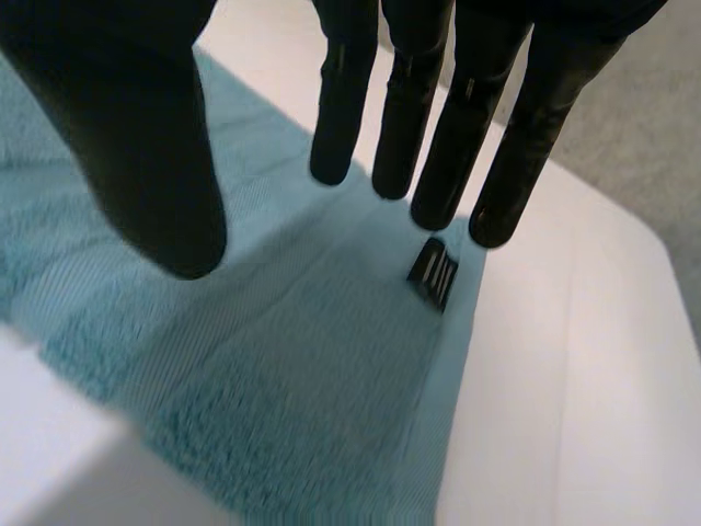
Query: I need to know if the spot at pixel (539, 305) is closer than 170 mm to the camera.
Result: No
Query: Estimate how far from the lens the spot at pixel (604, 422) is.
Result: 240 mm
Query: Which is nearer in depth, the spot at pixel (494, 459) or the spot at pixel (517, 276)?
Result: The spot at pixel (494, 459)
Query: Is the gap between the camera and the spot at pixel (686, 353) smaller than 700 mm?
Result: Yes
